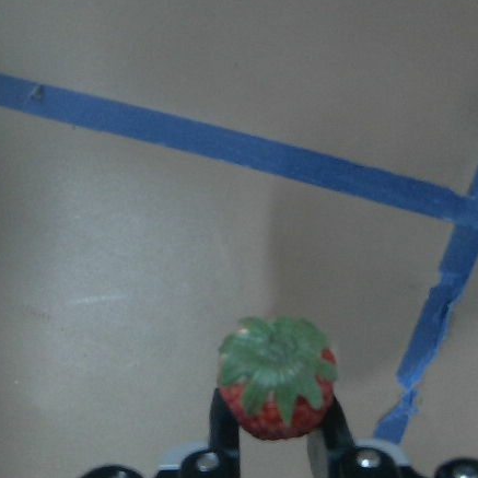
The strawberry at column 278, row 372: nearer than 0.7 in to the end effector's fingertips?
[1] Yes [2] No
2
